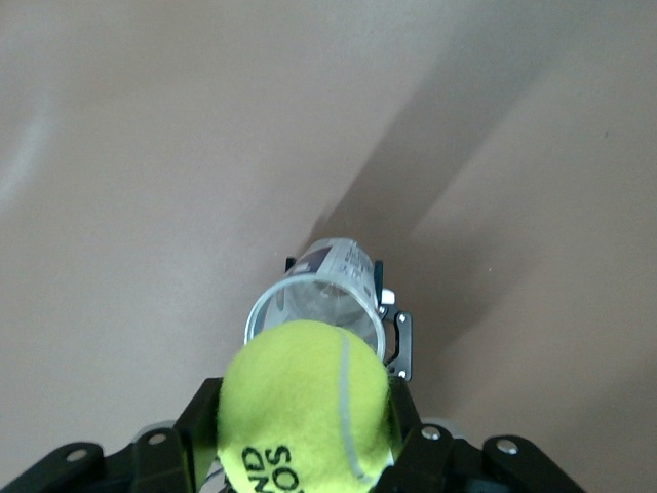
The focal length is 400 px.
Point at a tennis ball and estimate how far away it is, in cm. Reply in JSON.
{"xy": [302, 423], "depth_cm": 12.4}
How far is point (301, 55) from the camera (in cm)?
34.9
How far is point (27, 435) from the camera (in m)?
0.55
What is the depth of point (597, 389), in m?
0.46
